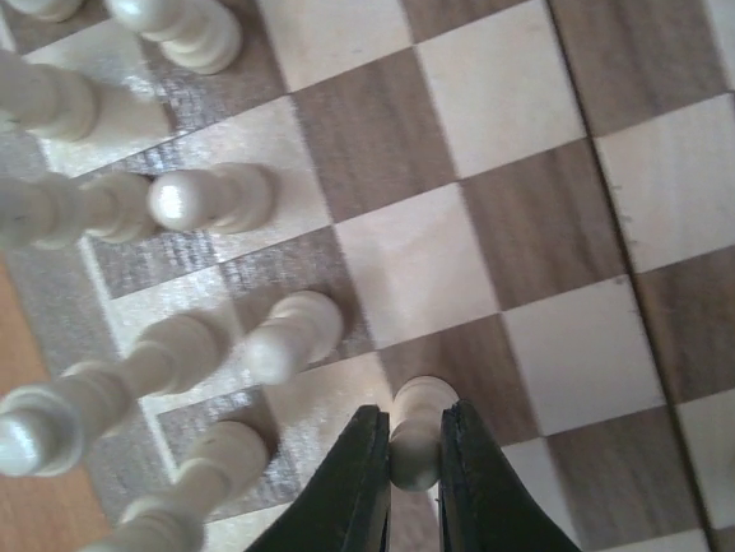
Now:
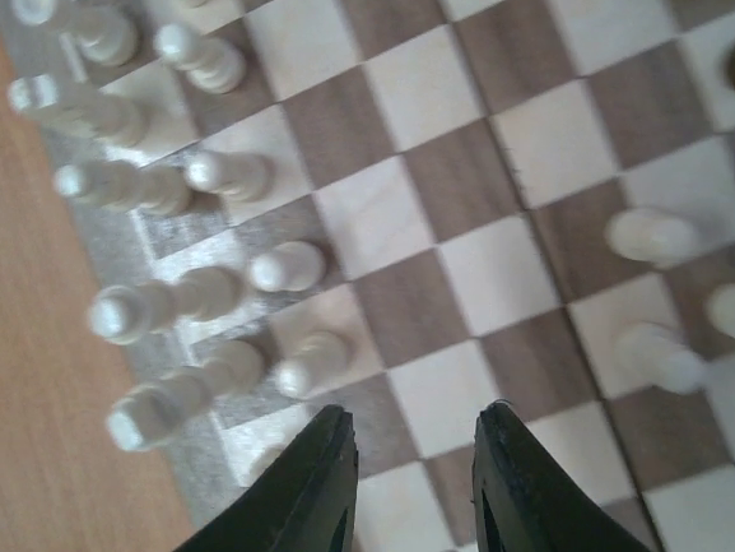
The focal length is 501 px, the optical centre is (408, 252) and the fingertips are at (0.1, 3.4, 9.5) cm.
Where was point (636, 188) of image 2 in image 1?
out of view
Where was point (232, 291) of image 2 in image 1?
[216, 351]
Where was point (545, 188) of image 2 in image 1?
[662, 245]
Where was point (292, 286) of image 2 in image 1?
[300, 364]
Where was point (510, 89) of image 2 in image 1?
[626, 101]
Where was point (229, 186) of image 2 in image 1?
[212, 221]
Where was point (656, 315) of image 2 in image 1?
out of view
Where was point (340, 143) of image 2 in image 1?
[376, 159]
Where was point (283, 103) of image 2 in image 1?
[296, 96]
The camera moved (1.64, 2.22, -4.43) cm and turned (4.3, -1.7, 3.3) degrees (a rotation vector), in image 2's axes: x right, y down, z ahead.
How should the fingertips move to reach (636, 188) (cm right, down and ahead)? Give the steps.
Same point in image 1: out of view, so can't triangulate
Estimated depth: about 14.5 cm
Right of the camera = (x - centre x) * depth / focal length = (636 - 408) * 14.5 / 501 = 6.6 cm
Down from the camera = (y - centre y) * depth / focal length = (188 - 252) * 14.5 / 501 = -1.9 cm
From the fingertips = (right, down, depth) - fingertips = (6.6, -1.9, 14.5) - (0.1, 3.4, 9.5) = (6.5, -5.3, 5.0) cm
Would the fingertips close on that exact spot? no
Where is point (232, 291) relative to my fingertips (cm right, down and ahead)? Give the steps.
Same point in image 1: (216, 351)
Lens distortion: small
Without the rotation = (216, 351) rotated by (-4.3, 1.7, -3.3) degrees = (237, 400)
Parallax in y = 400 - 291 = 109 px
Pixels from centre = 400 - 252 = 148 px
Depth = (focal length * move down - pixels from centre * move ahead) / parallax = (501 * 2.22 - 148 * (-4.43)) / 109 = (1112.22 - (-655.64)) / 109 = 1767.86 / 109 = 16.2 cm
Right of the camera = (x - centre x) * depth / focal length = (232 - 408) * 16.2 / 501 = -5.7 cm
Down from the camera = (y - centre y) * depth / focal length = (291 - 252) * 16.2 / 501 = 1.3 cm
From the fingertips = (right, down, depth) - fingertips = (-5.7, 1.3, 16.2) - (0.1, 3.4, 9.5) = (-5.8, -2.1, 6.7) cm
Would the fingertips close on that exact spot? no
